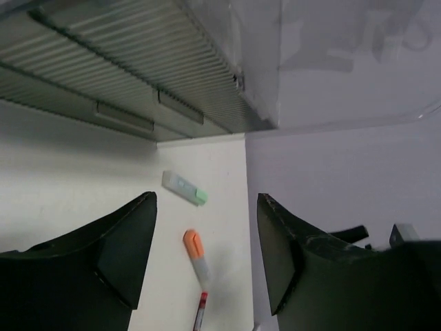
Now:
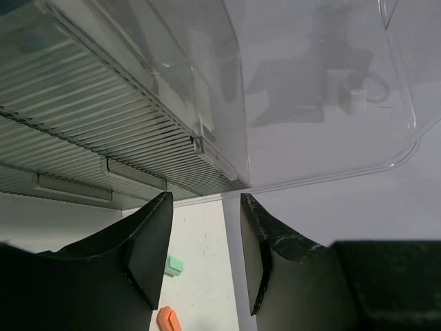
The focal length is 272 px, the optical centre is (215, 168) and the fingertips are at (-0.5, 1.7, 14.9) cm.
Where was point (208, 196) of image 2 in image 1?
[235, 134]
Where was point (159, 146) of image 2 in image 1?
[204, 82]
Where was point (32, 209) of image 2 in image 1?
[86, 134]
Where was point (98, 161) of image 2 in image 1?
[150, 93]
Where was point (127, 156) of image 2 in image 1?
[175, 90]
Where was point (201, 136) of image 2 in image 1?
[244, 75]
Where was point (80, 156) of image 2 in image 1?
[135, 88]
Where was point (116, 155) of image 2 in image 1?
[165, 88]
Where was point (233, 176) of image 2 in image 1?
[264, 116]
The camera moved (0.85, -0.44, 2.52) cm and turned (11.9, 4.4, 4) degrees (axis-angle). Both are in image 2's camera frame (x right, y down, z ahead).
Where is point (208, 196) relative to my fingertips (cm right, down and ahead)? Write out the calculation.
In image 1: (235, 134)
Lens distortion: small
Corrected for the turn = (235, 134) rotated by (-11.9, -4.4, -4) degrees = (214, 190)
Parallax in x = 214 - 208 = 6 px, too small to triangulate
Estimated depth ≈ 29.3 cm
Right of the camera = (x - centre x) × depth / focal length = (208 - 215) × 29.3 / 272 = -0.8 cm
Down from the camera = (y - centre y) × depth / focal length = (196 - 168) × 29.3 / 272 = 3.0 cm
Offset = (right, down, depth) - fingertips = (-0.8, 3.0, 29.3) - (-0.5, 1.7, 14.9) = (-0.3, 1.3, 14.4) cm
Is that point where the fingertips would close? no
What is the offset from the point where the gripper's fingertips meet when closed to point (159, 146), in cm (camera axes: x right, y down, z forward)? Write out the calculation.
In image 1: (204, 82)
Lens distortion: small
Corrected for the turn = (204, 82) rotated by (-11.9, -4.4, -4) degrees = (180, 142)
Parallax in x = 180 - 159 = 21 px
Pixels from centre = 180 - 215 = -35 px
Depth = (focal length × move right - pixels from centre × move ahead) / parallax = (272 × 0.85 - (-35) × 2.52) / 21 = (231.2 - (-88.2)) / 21 = 319.4 / 21 = 15.2 cm
Right of the camera = (x - centre x) × depth / focal length = (159 - 215) × 15.2 / 272 = -3.1 cm
Down from the camera = (y - centre y) × depth / focal length = (146 - 168) × 15.2 / 272 = -1.2 cm
Offset = (right, down, depth) - fingertips = (-3.1, -1.2, 15.2) - (-0.5, 1.7, 14.9) = (-2.6, -2.9, 0.3) cm
Is that point where the fingertips would close? no
